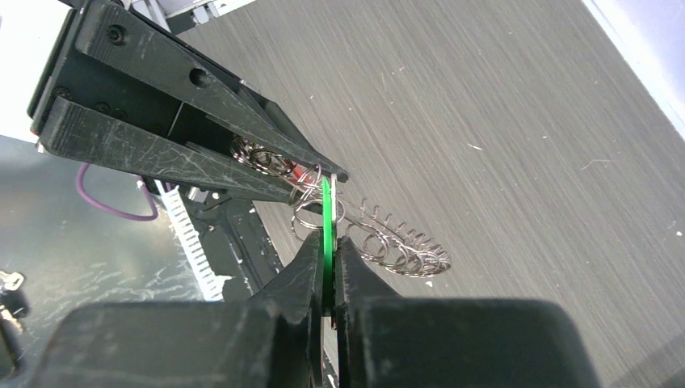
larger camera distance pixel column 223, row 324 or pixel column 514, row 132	pixel column 514, row 132
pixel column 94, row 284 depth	540mm
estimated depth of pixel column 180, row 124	171mm
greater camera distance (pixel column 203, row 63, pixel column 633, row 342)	pixel column 633, row 342
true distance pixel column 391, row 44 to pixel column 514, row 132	264mm
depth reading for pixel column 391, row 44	625mm
